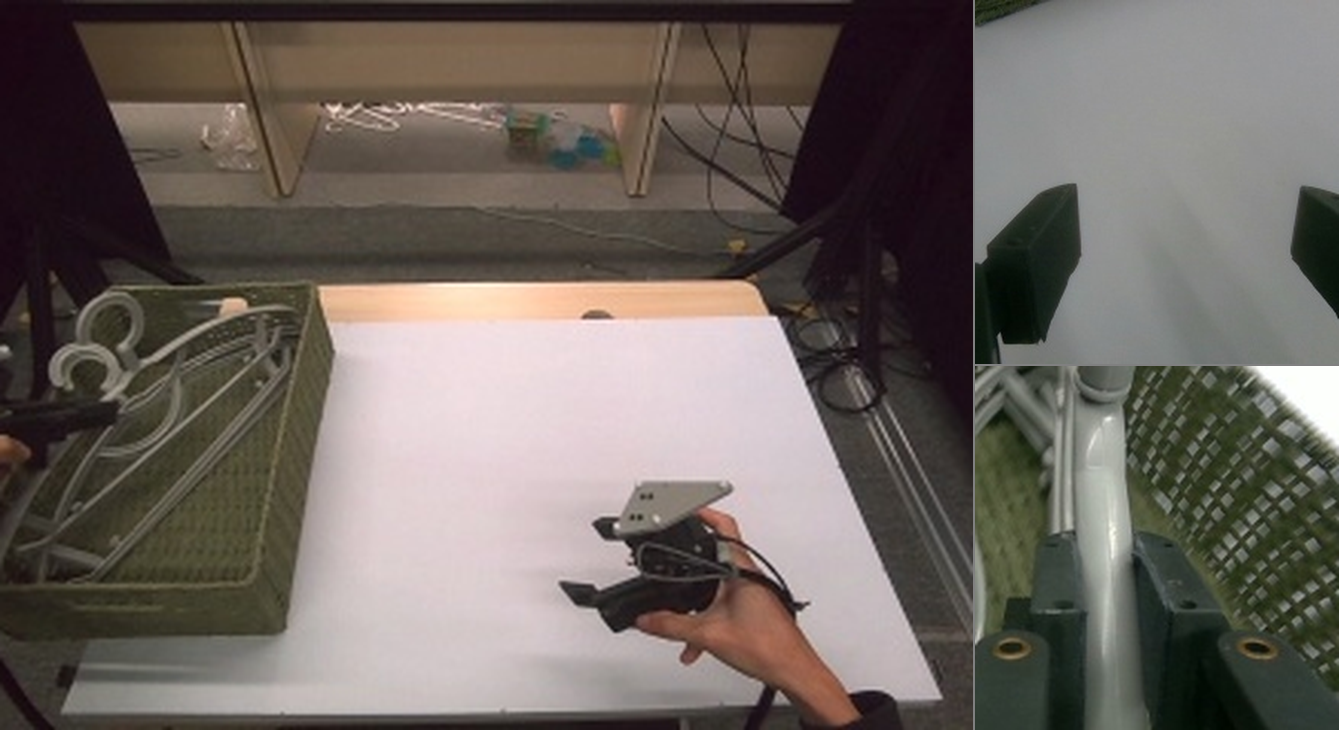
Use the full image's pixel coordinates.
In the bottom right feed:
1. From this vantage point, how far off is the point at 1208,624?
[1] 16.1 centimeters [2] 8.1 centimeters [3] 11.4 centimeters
[2]
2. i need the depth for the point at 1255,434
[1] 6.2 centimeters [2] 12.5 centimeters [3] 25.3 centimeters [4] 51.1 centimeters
[3]
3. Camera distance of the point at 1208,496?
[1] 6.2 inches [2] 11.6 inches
[2]
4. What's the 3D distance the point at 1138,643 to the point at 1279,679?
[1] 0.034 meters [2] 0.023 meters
[1]
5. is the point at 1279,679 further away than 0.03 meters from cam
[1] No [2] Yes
[2]
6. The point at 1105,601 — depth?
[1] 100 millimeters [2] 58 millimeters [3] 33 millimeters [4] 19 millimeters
[1]
